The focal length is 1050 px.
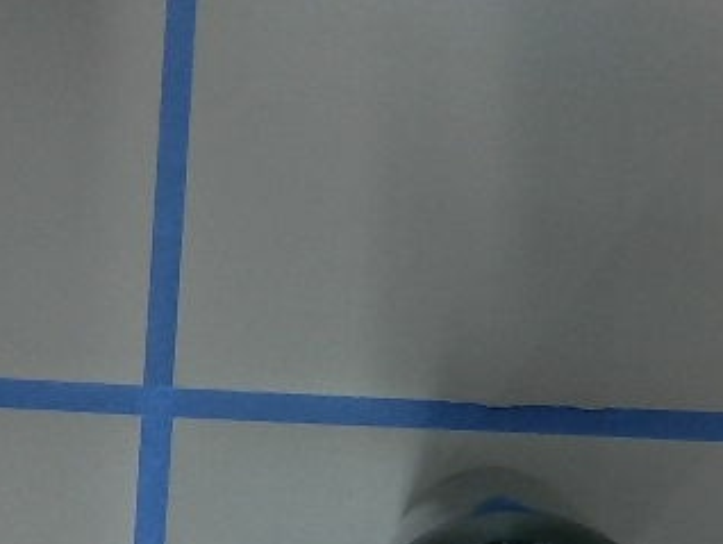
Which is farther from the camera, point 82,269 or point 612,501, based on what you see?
point 82,269

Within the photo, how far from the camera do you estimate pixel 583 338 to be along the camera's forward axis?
34.8 cm

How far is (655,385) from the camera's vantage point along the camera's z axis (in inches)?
13.53

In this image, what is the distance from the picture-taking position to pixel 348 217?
0.359 metres

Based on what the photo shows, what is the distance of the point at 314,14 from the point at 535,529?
0.727 feet

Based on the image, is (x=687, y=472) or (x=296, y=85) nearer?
(x=687, y=472)

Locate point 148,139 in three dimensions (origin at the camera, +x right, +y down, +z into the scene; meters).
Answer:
(-0.070, -0.043, 0.368)

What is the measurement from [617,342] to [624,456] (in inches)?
1.51

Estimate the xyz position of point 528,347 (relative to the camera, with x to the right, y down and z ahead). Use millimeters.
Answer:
(56, 25, 349)

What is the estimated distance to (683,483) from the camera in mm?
340

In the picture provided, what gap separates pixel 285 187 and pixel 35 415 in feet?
0.368

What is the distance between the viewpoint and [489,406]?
1.144ft

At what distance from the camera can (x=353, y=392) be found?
1.159 ft

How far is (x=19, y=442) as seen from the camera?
362 millimetres

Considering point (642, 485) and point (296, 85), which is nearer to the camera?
point (642, 485)

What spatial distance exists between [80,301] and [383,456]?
11.3 centimetres

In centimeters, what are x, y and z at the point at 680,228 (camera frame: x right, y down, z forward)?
(10.8, -1.5, 34.8)

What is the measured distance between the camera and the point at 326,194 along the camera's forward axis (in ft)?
1.183

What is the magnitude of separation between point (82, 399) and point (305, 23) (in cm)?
14.6

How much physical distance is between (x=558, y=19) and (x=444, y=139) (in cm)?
5.6

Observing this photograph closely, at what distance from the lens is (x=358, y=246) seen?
0.358 meters
